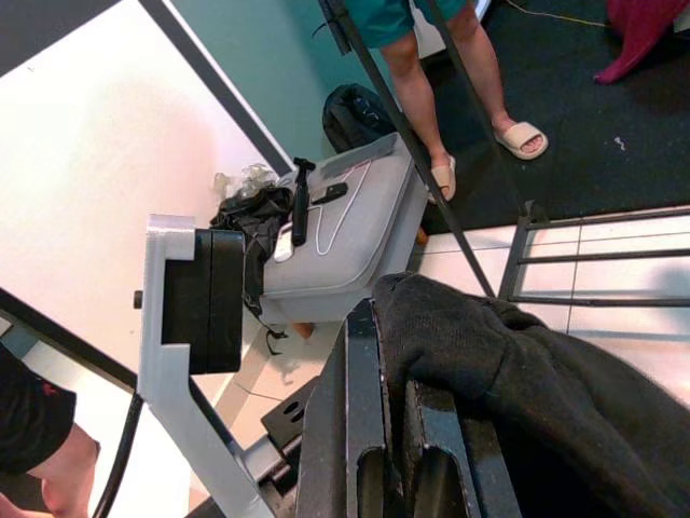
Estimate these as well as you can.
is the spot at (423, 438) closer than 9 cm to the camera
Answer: Yes.
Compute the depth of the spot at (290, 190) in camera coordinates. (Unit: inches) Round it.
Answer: 49 in.
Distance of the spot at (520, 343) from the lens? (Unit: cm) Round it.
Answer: 8 cm.
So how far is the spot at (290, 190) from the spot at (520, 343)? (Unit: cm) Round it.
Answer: 119 cm.
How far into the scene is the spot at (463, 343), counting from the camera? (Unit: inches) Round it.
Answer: 3 in.
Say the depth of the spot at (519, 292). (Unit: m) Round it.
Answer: 1.06 m.
